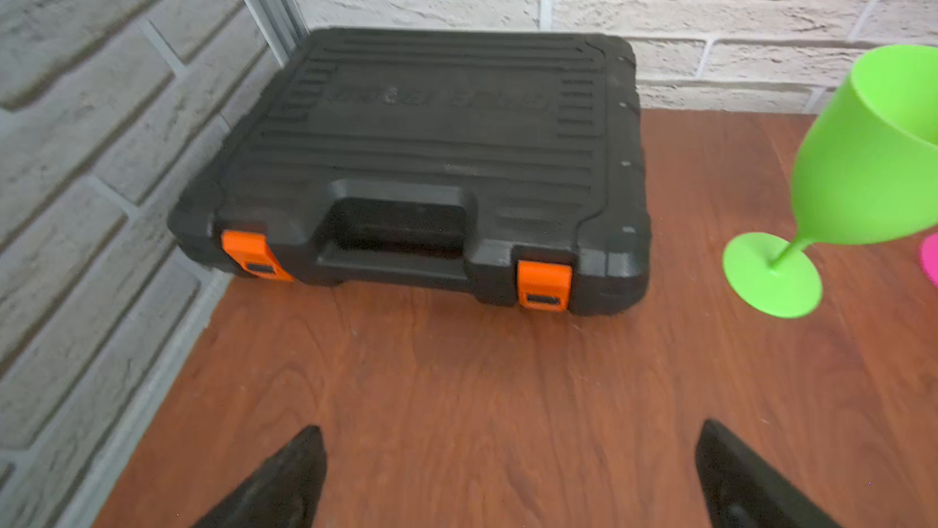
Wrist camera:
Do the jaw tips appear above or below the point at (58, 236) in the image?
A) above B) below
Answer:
B)
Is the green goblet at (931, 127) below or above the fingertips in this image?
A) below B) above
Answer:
B)
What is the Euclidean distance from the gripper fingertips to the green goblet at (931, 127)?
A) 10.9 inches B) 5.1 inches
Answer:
A)
